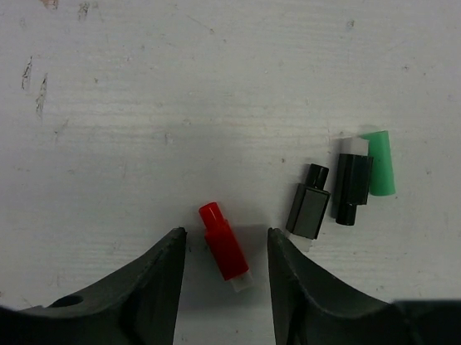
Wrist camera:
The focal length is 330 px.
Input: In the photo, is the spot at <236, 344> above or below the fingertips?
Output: below
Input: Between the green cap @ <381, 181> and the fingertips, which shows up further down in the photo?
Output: the fingertips
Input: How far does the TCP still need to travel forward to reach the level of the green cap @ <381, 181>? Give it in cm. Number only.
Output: 2.0
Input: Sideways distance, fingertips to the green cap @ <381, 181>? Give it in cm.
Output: right 7.0
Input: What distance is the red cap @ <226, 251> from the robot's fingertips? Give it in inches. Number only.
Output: 0.3
